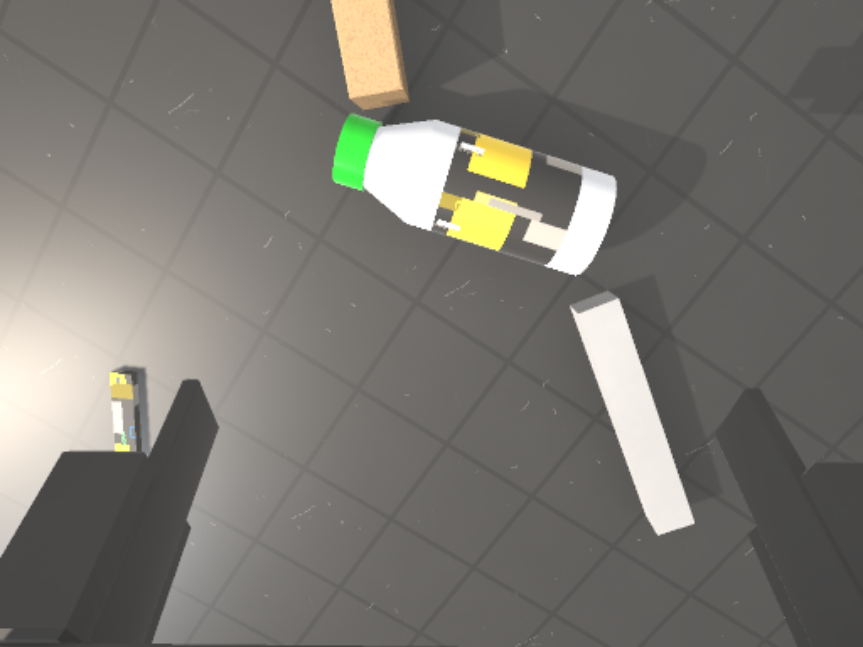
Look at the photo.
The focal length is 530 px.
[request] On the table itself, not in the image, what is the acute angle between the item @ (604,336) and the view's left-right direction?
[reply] About 67°.
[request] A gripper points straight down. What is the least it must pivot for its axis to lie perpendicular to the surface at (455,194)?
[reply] About 10°.
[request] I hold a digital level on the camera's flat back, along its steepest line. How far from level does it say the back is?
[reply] About 15°.
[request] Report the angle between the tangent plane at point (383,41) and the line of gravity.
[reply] About 89°.
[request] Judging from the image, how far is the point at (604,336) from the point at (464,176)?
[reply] About 10.5 cm.
